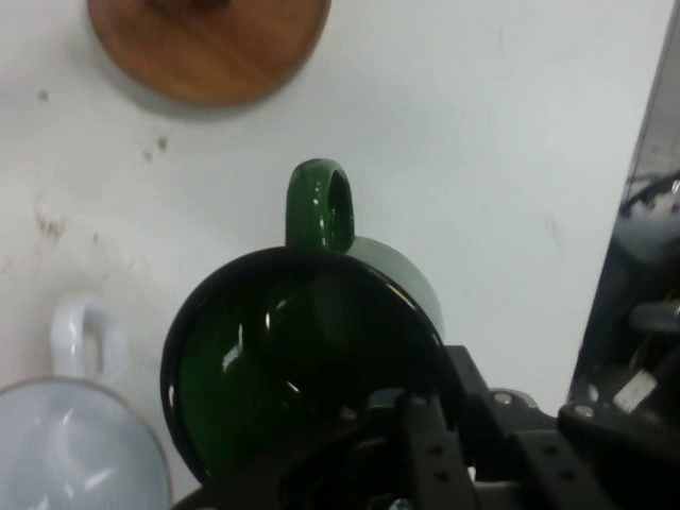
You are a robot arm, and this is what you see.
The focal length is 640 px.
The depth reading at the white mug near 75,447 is 39 cm.
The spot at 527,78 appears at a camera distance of 40 cm.
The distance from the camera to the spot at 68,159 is 40 cm.
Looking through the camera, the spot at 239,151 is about 40 cm away.
